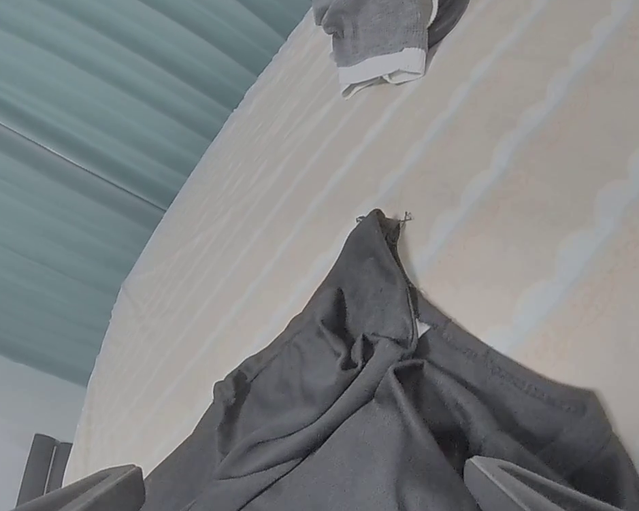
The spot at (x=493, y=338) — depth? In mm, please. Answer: 150 mm
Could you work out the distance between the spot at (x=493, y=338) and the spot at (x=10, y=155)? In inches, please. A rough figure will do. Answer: 79 in
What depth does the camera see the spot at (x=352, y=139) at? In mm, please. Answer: 354 mm
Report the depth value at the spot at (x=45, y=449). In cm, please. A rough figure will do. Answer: 168 cm
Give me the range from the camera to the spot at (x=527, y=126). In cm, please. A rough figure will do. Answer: 19 cm
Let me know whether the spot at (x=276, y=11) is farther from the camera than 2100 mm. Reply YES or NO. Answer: NO
